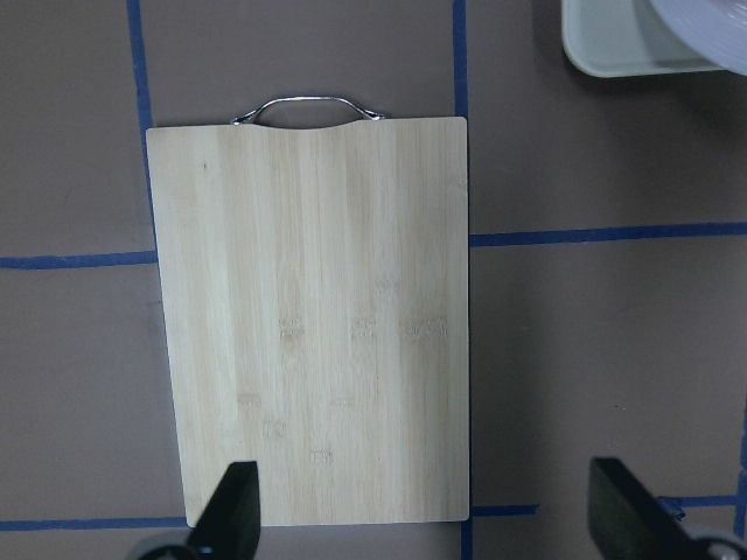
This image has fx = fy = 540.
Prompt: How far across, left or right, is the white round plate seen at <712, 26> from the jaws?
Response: right by 23.4 cm

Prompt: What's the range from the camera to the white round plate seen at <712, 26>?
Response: ~39.4 cm

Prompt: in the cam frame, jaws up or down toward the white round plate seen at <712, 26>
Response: up

